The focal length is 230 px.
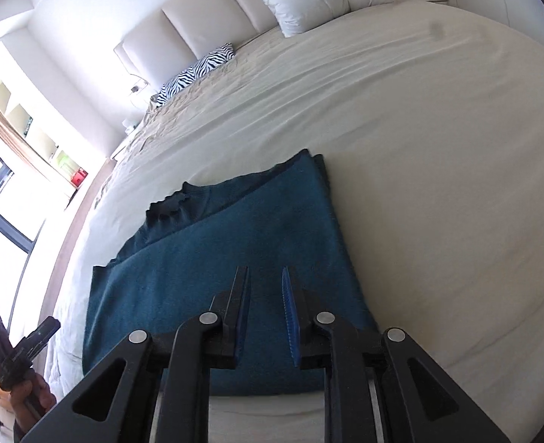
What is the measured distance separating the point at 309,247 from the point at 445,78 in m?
0.35

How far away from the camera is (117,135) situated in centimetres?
183.0

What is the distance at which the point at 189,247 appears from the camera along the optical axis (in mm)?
289

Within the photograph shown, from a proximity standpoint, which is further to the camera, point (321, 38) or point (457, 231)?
point (321, 38)

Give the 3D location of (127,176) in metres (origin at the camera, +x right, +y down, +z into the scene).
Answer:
(-0.507, -0.155, 0.697)

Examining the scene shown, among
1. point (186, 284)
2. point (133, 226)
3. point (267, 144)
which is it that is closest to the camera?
point (186, 284)

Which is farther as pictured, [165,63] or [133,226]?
[165,63]

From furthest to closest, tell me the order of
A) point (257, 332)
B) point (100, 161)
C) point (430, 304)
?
point (100, 161), point (257, 332), point (430, 304)

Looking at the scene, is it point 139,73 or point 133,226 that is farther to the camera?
point 139,73

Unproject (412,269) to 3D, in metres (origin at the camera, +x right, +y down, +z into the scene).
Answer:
(0.115, 0.040, 0.164)

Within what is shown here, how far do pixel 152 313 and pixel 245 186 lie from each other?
0.21 metres

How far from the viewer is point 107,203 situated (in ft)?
2.19

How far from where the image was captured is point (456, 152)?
187 mm

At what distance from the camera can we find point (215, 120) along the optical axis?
0.55 m

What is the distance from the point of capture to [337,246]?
7.43 inches

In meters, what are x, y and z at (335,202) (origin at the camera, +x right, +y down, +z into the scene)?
(0.067, -0.019, 0.239)

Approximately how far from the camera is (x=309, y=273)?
0.19 meters

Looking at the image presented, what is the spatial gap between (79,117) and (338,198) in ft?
7.76

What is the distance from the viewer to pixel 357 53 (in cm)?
41.0

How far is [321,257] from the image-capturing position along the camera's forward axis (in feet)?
0.63

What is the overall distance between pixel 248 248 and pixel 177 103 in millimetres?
1155

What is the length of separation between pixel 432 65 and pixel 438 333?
418mm
